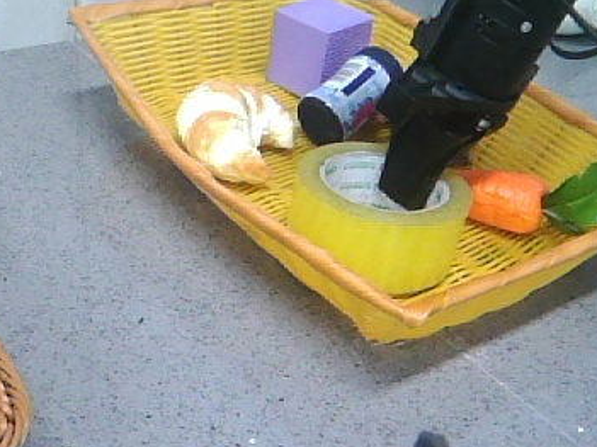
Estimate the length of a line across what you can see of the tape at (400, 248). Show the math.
Actual span ≈ 10.6 cm
Opposite edges: (297, 181), (457, 249)
Span in the image = √((457 - 297)² + (249 - 181)²) = 174 px
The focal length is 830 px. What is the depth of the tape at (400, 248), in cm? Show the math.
Depth = focal length × actual span / span in the image = 830 × 10.6 / 174 = 50.6 cm
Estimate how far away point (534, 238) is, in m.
0.582
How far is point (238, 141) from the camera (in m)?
0.573
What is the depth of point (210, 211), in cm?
58.6
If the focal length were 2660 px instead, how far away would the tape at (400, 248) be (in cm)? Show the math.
Depth = focal length × actual span / span in the image = 2660 × 10.6 / 174 = 162.0 cm
